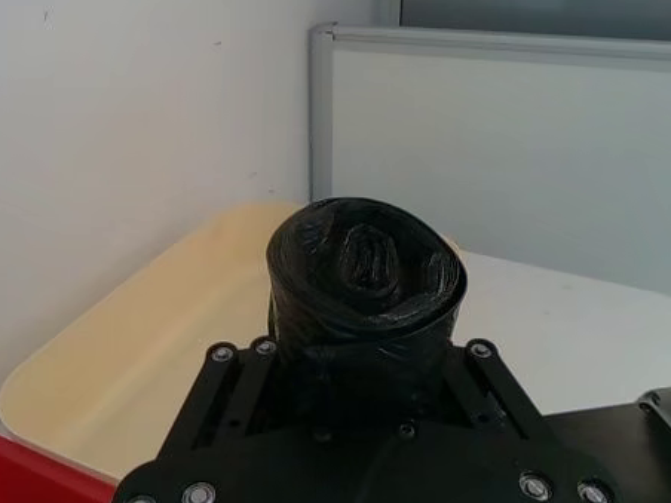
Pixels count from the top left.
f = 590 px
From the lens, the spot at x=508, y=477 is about 119 mm away.
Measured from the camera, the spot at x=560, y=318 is 654 mm away.
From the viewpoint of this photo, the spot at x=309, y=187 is 900 mm away.
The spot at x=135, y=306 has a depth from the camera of 527 mm.
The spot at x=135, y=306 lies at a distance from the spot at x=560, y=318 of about 451 mm.
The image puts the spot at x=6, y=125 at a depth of 404 mm.
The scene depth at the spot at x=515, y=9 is 875 mm.
